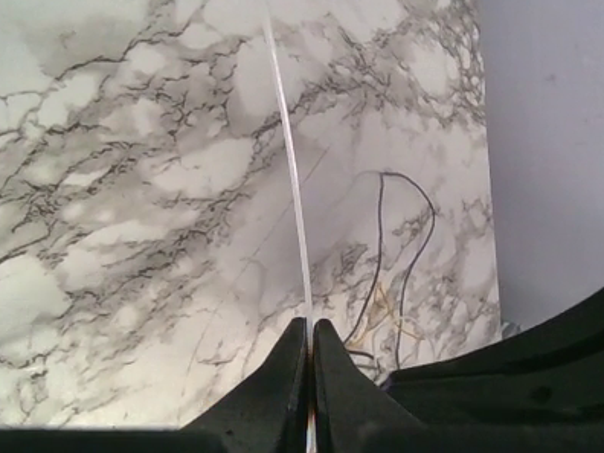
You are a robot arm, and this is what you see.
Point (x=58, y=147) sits 24.2 cm from the camera.
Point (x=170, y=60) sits 29.2 cm from the camera.
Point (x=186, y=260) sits 29.9 cm from the camera.
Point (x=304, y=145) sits 38.4 cm from the camera.
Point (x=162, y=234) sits 28.6 cm from the camera.
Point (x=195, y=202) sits 30.4 cm from the camera.
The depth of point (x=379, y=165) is 46.5 cm.
